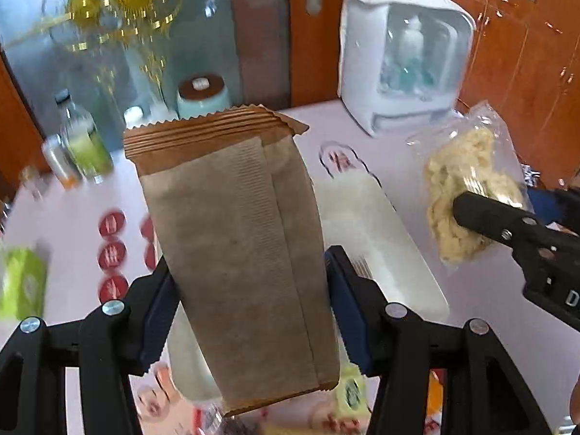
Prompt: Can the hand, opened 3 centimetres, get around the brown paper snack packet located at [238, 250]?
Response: No.

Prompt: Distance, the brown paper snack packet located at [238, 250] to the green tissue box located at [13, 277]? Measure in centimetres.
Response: About 46.4 centimetres.

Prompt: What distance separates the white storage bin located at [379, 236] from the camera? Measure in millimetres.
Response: About 406 millimetres.

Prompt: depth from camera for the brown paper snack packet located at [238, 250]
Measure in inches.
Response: About 3.6 inches.

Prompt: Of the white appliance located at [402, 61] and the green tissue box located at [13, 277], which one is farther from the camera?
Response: The white appliance.

